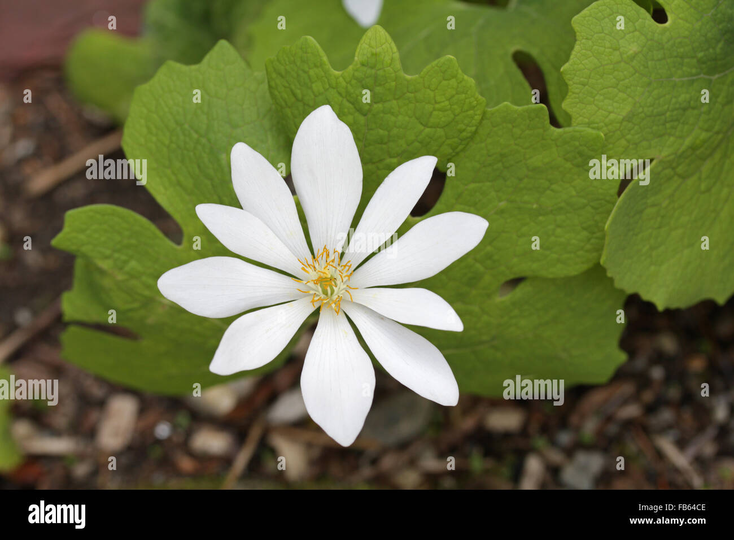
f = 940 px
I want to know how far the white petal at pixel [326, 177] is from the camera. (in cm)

approx. 14.6 cm

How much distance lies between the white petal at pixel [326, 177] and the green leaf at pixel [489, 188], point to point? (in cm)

approx. 3.0 cm

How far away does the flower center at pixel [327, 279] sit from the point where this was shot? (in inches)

approx. 5.8 in

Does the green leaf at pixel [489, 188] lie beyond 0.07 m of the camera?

yep

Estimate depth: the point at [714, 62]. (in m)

approx. 0.159 m

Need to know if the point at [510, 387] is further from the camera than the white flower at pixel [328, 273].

yep

